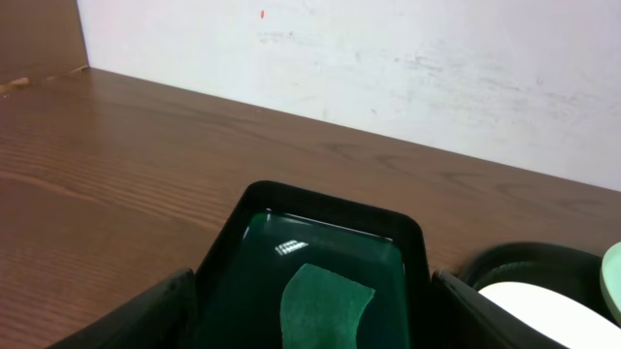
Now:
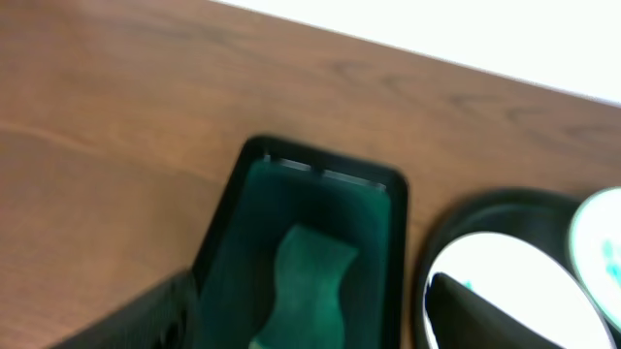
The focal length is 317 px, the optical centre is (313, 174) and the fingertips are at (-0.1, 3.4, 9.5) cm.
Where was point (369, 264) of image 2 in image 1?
[386, 316]
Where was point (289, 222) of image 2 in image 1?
[296, 266]
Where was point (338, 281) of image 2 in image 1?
[356, 323]
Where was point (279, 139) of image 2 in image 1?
[281, 184]
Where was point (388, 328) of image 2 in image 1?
out of view
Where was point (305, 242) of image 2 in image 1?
[316, 278]
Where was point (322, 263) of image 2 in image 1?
[337, 301]
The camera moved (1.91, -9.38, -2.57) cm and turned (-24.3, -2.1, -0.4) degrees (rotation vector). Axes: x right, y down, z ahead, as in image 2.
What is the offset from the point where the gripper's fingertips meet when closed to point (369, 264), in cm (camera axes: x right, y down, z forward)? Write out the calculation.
In image 1: (386, 316)
Lens distortion: small
With the camera's turn undone = (386, 316) rotated by (24.3, 2.1, 0.4) degrees = (391, 174)
Disparity in y = 174 - 264 = -90 px
Pixels from centre = 174 - 174 = 0 px
Depth = (focal length · move down - pixels from centre · move ahead) / disparity = (317 · (-9.38) - 0 · (-2.57)) / (-90) = (-2973.46 - 0) / (-90) = -2973.46 / (-90) = 33.0 cm
Right of the camera = (x - centre x) · depth / focal length = (369 - 313) · 33.0 / 317 = 5.8 cm
Down from the camera = (y - centre y) · depth / focal length = (264 - 174) · 33.0 / 317 = 9.4 cm
Offset = (right, down, depth) - fingertips = (5.8, 9.4, 33.0) - (-0.1, 3.4, 9.5) = (5.9, 6.0, 23.5) cm
Between the fingers? no
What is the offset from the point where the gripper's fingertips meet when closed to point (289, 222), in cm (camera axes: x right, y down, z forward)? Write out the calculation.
In image 1: (296, 266)
Lens distortion: small
With the camera's turn undone = (296, 266) rotated by (24.3, 2.1, 0.4) degrees = (308, 129)
Disparity in y = 129 - 222 = -93 px
Pixels from centre = 129 - 174 = -45 px
Depth = (focal length · move down - pixels from centre · move ahead) / disparity = (317 · (-9.38) - (-45) · (-2.57)) / (-93) = (-2973.46 - 115.65) / (-93) = -3089.11 / (-93) = 33.2 cm
Right of the camera = (x - centre x) · depth / focal length = (289 - 313) · 33.2 / 317 = -2.5 cm
Down from the camera = (y - centre y) · depth / focal length = (222 - 174) · 33.2 / 317 = 5.0 cm
Offset = (right, down, depth) - fingertips = (-2.5, 5.0, 33.2) - (-0.1, 3.4, 9.5) = (-2.4, 1.6, 23.7) cm
Between the fingers? no
